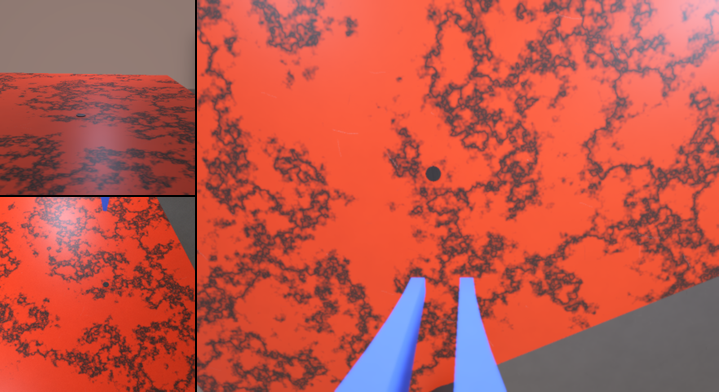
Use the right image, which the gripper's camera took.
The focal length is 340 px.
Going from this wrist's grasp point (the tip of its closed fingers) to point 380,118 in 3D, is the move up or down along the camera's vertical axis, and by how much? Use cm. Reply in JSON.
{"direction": "up", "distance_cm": 12.2}

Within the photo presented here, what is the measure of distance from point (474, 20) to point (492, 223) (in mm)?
228

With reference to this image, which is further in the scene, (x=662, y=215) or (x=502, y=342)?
(x=502, y=342)

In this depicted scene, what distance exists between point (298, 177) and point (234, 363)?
0.951ft

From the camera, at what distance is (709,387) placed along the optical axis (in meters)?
1.27

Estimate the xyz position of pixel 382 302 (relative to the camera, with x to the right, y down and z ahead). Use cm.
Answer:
(-9.9, 13.9, 44.1)

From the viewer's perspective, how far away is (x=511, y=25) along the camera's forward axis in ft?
1.17

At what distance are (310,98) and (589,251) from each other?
0.38 metres

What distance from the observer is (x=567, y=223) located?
413 millimetres

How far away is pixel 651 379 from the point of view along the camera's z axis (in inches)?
49.61

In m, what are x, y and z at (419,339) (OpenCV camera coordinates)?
(-0.053, 0.196, 0.456)

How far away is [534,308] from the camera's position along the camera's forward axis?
0.44 meters

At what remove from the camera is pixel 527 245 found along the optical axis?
42.0cm

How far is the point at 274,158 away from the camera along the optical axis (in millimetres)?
393

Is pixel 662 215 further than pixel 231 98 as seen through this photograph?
Yes

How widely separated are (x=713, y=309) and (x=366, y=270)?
1.30 meters

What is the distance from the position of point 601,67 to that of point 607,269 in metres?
0.24

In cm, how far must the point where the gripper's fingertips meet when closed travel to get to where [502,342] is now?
37.3

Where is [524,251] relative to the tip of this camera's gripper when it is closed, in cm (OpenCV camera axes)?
(9.0, 3.6, 29.4)

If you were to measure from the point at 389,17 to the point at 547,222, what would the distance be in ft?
0.96

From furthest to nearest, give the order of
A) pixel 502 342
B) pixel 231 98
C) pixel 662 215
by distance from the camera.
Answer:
pixel 502 342 > pixel 662 215 > pixel 231 98

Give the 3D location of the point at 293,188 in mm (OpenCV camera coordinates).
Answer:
(-197, -9, 402)

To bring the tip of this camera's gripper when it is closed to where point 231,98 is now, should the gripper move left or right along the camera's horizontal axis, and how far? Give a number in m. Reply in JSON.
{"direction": "left", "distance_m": 0.248}

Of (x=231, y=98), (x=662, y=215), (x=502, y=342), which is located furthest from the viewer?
(x=502, y=342)

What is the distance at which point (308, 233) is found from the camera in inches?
16.42

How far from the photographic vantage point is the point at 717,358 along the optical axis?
1.24 meters
